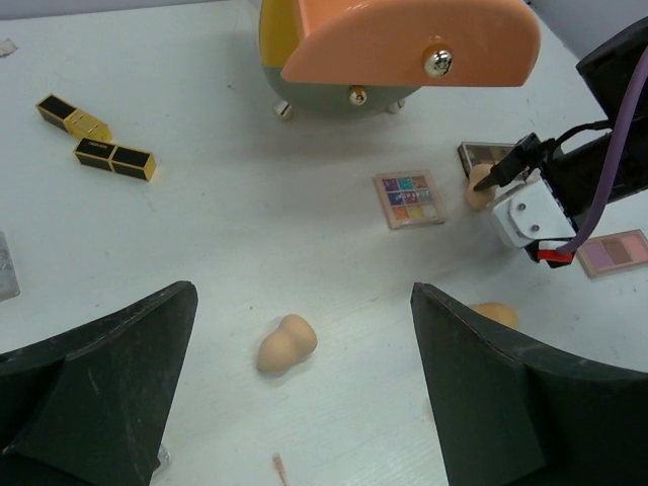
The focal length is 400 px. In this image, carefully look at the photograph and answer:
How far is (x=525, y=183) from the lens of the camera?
0.320 meters

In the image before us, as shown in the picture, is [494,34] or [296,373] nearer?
[494,34]

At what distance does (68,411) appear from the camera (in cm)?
7.6

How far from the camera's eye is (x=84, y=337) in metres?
0.091

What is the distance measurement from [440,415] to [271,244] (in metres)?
0.317

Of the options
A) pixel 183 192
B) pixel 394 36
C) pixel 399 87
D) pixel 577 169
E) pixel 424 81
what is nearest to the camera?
pixel 394 36

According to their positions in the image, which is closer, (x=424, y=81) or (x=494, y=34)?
(x=494, y=34)

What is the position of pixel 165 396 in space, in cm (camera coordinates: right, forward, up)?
(-4.7, 12.3, -4.7)

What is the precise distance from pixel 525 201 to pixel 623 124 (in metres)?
0.076

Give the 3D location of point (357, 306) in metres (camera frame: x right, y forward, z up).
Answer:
(0.042, 0.404, -0.060)

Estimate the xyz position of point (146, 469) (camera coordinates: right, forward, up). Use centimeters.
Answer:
(-4.8, 11.0, -6.2)

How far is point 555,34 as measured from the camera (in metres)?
0.724

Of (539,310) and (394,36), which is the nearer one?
(394,36)

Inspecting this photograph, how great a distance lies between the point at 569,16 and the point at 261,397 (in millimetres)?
846

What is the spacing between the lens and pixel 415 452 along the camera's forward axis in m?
0.353

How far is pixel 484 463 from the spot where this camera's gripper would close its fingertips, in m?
0.082

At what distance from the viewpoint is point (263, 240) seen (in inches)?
16.45

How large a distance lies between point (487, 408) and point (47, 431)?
8.5cm

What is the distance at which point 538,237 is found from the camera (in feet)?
0.999

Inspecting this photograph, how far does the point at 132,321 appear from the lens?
0.102m

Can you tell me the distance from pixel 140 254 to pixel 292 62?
0.765ft

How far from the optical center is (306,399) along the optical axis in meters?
0.356

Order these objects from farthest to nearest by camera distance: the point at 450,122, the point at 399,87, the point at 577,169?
the point at 450,122 → the point at 399,87 → the point at 577,169

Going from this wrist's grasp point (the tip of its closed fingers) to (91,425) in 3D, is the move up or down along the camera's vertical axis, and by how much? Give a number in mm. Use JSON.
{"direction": "down", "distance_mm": 21}

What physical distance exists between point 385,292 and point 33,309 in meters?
0.330

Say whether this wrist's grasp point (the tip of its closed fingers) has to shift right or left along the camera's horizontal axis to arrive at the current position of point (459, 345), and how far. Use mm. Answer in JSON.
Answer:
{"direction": "right", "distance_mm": 42}

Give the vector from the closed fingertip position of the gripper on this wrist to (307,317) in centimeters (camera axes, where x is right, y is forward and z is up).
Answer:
(-0.4, 24.0, -5.2)
